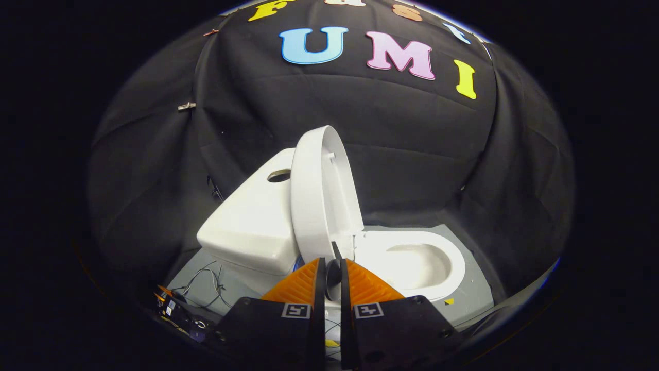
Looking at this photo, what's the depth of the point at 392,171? That's 92 cm.
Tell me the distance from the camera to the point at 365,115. The camera is 72 cm from the point at 365,115.
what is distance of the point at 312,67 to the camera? I'd estimate 55 cm.
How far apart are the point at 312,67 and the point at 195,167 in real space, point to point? 87 cm or so.
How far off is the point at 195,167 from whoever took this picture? The camera is 70 cm from the point at 195,167.
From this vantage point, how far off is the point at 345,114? 72 cm, roughly.
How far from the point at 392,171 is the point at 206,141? That's roughly 111 cm.
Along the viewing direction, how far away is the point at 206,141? The point at 206,141 sits about 70 cm away.
